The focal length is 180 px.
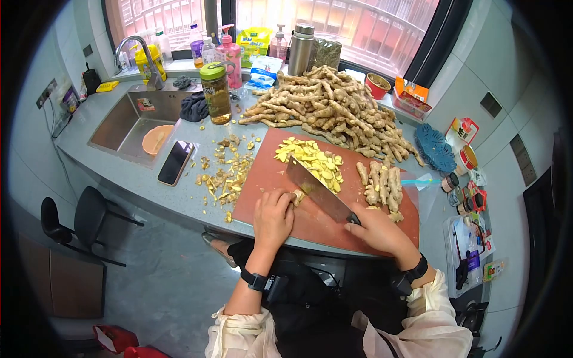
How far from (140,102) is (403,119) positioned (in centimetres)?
135.8

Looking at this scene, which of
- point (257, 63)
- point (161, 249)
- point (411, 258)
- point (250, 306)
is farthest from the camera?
point (161, 249)

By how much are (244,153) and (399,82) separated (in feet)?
2.481

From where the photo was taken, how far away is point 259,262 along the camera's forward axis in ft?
1.146

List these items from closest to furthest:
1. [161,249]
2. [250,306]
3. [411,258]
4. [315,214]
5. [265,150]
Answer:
1. [411,258]
2. [250,306]
3. [315,214]
4. [265,150]
5. [161,249]

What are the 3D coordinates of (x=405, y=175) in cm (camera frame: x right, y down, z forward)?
(40.7, 0.3, 53.9)

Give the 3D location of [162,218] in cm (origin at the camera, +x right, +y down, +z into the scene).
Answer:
(-93.4, 33.0, 111.4)

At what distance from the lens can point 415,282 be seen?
0.260 m

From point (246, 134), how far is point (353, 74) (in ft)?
1.783

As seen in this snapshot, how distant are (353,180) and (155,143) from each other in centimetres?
86.5

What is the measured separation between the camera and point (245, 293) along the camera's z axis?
0.312 metres

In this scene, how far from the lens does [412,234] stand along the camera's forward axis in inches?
16.85

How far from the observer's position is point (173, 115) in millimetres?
799

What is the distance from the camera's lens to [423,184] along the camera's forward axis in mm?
523

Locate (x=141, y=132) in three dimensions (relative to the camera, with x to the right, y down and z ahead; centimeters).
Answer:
(-85.5, -25.1, 80.0)

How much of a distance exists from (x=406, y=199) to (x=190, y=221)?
49.41 inches

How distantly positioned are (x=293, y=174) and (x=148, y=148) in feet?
2.424

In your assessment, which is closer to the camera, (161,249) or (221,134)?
(221,134)

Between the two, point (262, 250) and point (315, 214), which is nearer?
point (262, 250)

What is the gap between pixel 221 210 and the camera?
431mm

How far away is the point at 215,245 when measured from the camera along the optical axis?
849 mm

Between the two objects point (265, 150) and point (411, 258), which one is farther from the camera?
point (265, 150)

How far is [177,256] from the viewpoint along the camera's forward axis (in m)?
1.029
